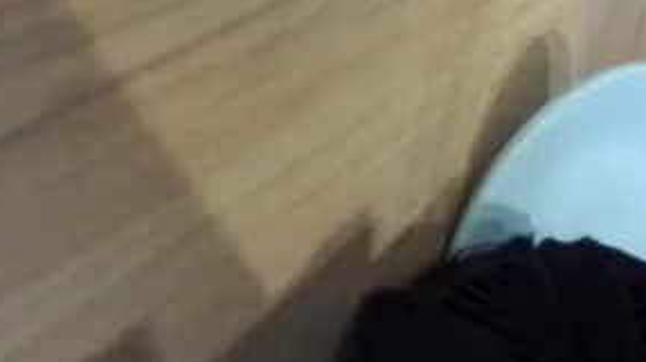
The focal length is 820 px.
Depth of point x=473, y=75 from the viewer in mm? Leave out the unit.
175
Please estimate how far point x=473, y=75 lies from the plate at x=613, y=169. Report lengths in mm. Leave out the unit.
58
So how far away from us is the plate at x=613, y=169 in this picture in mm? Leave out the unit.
209
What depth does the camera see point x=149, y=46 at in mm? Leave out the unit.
85
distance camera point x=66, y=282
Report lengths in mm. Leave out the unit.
84
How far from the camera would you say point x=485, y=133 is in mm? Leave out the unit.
192
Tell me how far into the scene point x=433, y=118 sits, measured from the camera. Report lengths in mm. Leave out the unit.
160
